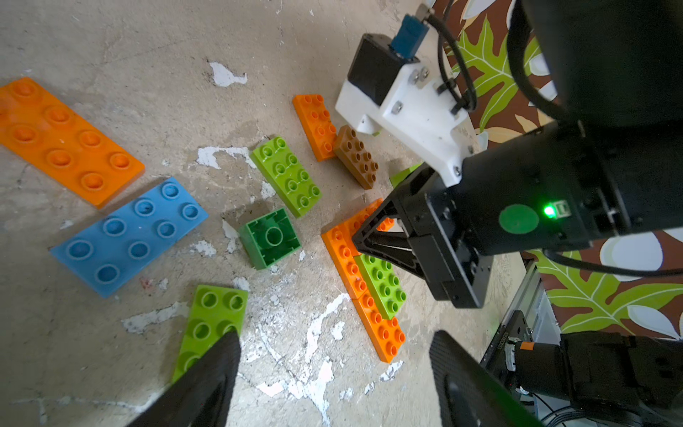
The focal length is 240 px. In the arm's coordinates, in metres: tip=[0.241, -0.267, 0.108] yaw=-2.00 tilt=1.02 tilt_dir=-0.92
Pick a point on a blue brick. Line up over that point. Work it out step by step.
Blue brick: pixel (117, 246)
Where the gripper would land: (254, 331)
Error right in the image ≈ -0.082 m
Error up in the image ≈ 0.043 m
Image right, in the arm's axes = (cos(yaw), sin(yaw)) = (cos(-2.00), sin(-2.00)) = (-0.416, -0.909)
Image up, in the arm's axes = (-sin(yaw), cos(yaw)) = (0.909, -0.416)
Move = error right × image right + error up × image up = -0.082 × (-0.416, -0.909) + 0.043 × (0.909, -0.416) = (0.073, 0.057) m
Goal = tip + move = (0.241, -0.267) + (0.073, 0.057) = (0.314, -0.210) m
Length of the move = √(0.073² + 0.057²) = 0.093 m
Lined up before moving (within 0.02 m)? 0.093 ≥ 0.02, so no
